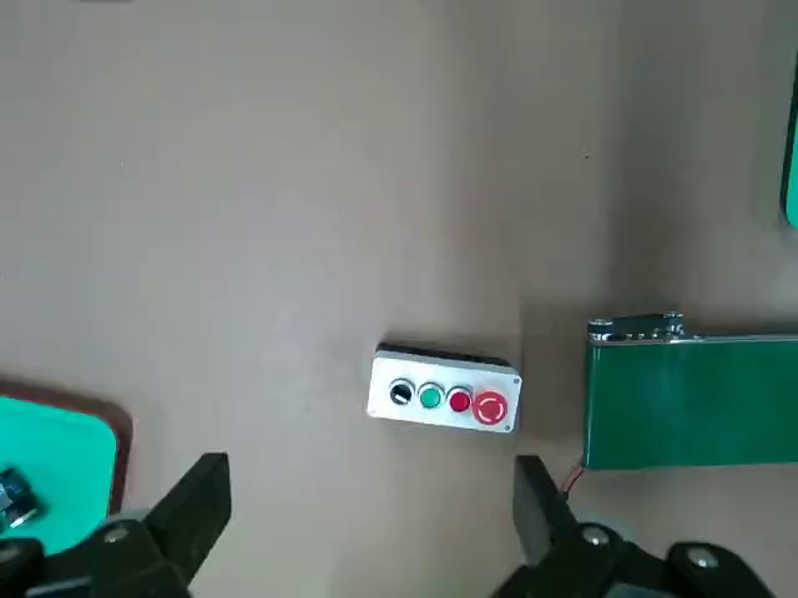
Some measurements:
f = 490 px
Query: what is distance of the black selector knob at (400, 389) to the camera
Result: 542 millimeters
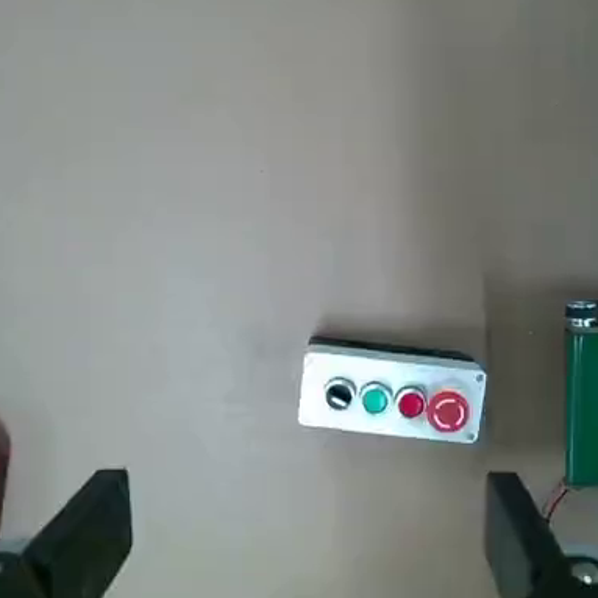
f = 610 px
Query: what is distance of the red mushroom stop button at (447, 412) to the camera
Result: 546 millimeters
